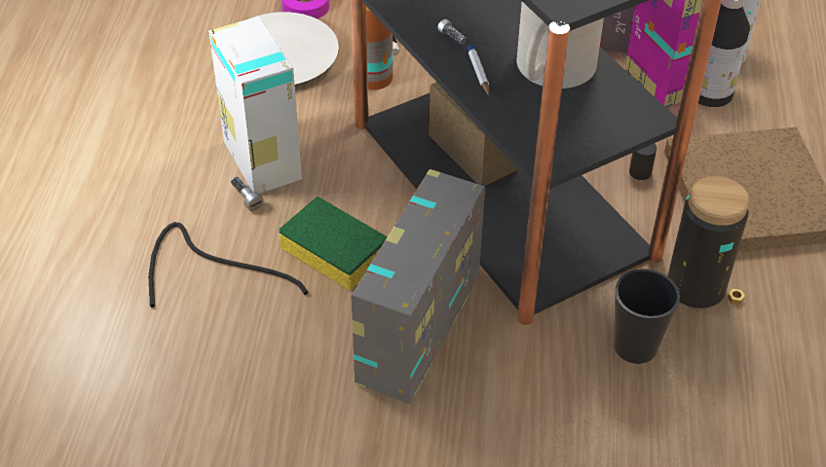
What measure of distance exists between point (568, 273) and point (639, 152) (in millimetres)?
198

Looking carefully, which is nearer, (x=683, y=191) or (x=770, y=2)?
(x=683, y=191)

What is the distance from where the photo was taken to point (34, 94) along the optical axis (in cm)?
170.8

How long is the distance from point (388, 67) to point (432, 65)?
0.283 m

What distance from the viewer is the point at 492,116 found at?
137.3cm

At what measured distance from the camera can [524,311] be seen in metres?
1.435

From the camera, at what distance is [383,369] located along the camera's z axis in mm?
1351

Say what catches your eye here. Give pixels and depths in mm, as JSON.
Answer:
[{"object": "bolt", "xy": [451, 31], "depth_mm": 1452}, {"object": "box", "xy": [417, 285], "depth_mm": 1292}]

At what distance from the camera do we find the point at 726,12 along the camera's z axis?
5.284 feet

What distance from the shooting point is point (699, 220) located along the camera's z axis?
4.509 ft

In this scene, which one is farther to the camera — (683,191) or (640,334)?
(683,191)

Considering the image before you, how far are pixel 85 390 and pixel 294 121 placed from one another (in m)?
0.397

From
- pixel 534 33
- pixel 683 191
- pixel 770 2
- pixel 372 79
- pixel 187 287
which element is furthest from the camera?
pixel 770 2

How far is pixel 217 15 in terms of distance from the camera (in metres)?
1.827

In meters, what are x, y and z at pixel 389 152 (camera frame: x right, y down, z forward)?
(-0.030, -0.103, 1.628)

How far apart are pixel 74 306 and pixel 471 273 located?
45.2 cm

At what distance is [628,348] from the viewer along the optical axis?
1.397m

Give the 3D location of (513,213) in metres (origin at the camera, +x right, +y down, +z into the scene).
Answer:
(0.122, -0.024, 1.556)
